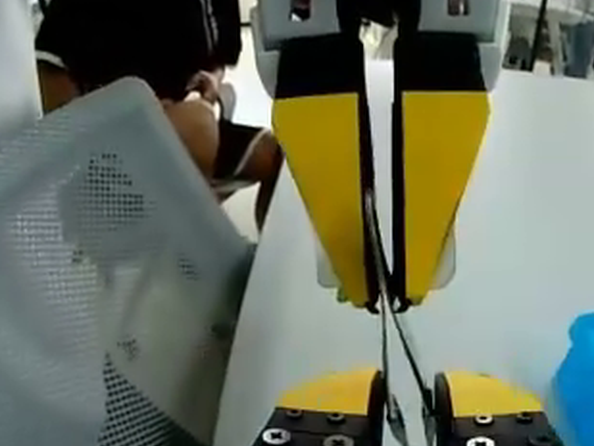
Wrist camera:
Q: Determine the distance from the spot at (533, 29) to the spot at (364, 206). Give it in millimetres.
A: I get 2313 mm.
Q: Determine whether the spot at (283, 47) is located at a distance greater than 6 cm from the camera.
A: Yep
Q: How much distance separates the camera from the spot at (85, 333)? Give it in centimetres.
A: It's about 20.0 cm away.
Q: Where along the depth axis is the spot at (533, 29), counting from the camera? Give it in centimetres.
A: 174.5 cm or so.
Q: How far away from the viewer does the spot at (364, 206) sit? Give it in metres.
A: About 0.083 m.
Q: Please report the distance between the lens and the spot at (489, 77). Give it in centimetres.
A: About 9.0 cm.
